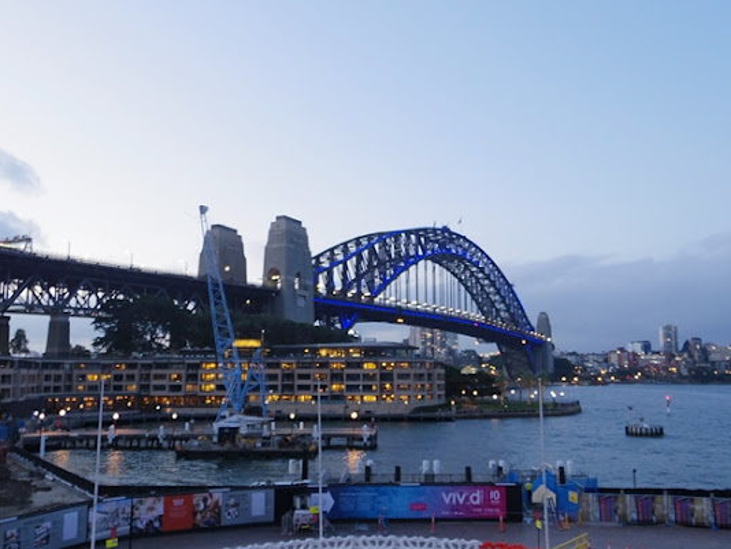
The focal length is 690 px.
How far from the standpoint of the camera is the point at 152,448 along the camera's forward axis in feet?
232

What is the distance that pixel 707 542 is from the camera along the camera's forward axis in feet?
70.8

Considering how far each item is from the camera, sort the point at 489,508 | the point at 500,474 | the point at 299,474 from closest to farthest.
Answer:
the point at 489,508 < the point at 500,474 < the point at 299,474

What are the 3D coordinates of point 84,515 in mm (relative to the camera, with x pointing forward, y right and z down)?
(23112, -9288, 7977)

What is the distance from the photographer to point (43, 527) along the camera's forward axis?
2176 cm

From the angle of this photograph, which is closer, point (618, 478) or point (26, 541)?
point (26, 541)

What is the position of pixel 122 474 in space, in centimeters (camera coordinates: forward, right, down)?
(5428, -1886, 1556)

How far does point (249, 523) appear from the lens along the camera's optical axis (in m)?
25.1

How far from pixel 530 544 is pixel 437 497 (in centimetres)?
442

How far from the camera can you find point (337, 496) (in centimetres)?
2564

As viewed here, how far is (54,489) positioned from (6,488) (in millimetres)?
2312

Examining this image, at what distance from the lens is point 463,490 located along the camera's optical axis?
82.9 feet

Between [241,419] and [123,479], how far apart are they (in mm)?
18498

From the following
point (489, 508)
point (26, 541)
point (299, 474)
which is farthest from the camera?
point (299, 474)

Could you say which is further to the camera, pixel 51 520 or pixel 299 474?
pixel 299 474

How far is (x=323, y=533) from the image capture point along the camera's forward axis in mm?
23937

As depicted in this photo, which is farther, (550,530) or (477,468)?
(477,468)

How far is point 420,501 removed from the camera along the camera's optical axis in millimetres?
25548

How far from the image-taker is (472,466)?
179 ft

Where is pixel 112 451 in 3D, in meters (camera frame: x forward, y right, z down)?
(69.46, -25.06, 17.58)

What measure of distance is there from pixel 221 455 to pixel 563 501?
44.8 metres

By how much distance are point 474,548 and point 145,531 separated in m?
11.5

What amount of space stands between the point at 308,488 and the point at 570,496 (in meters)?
9.56
